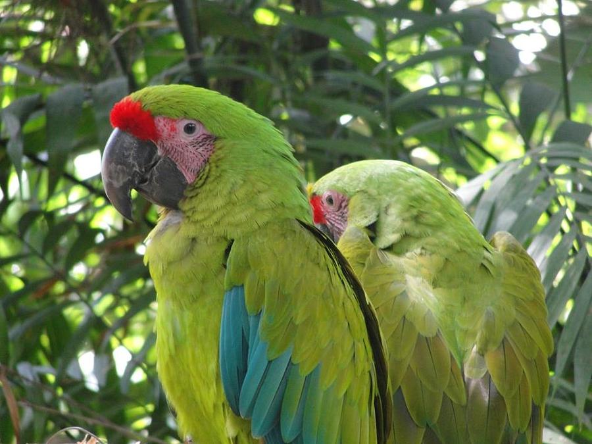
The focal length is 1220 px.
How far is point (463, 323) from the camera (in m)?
1.134
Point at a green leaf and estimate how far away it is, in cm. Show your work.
Pixel: (61, 129)
Opposite edges: (50, 195), (69, 85)
Apparent size = √((69 - 50)² + (195 - 85)²) = 112 px
True size ≈ 12.0 cm
Distance = focal length · true size / apparent size = 1220 · 12.0 / 112 = 130.7 cm
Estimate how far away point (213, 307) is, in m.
1.053
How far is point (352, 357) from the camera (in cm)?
104.6
